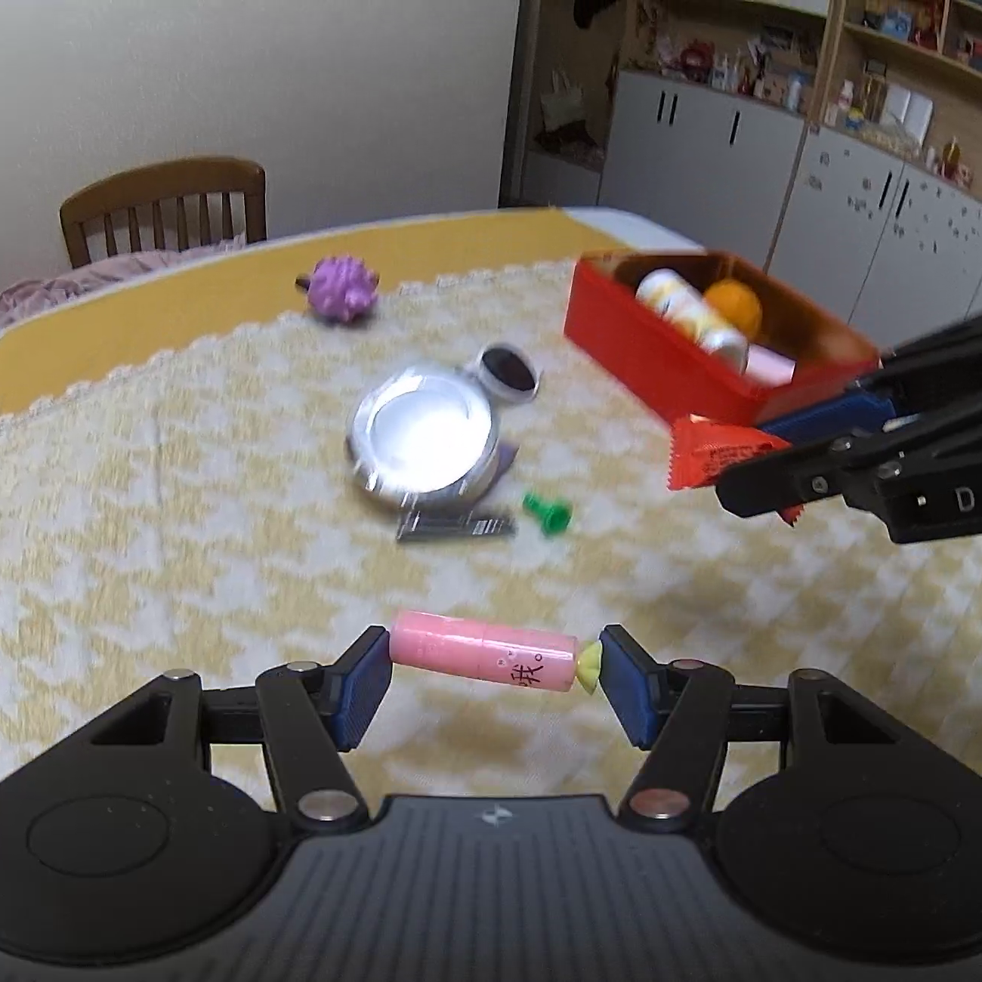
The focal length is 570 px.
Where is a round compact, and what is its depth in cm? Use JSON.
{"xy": [422, 434], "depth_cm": 26.7}
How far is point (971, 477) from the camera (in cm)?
8.7
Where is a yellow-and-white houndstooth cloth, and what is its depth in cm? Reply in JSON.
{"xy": [162, 516], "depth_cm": 25.6}
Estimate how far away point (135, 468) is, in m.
0.276
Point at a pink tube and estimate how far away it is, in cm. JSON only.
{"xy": [452, 646], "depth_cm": 14.6}
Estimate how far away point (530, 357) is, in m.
0.390
